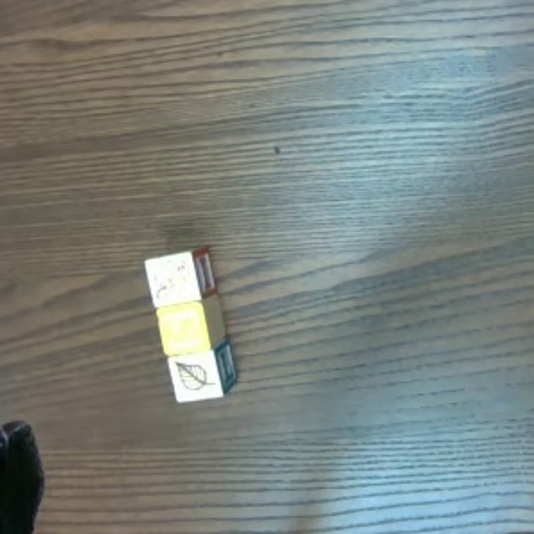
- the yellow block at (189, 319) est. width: 1.5 in
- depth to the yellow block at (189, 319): 13.7 in
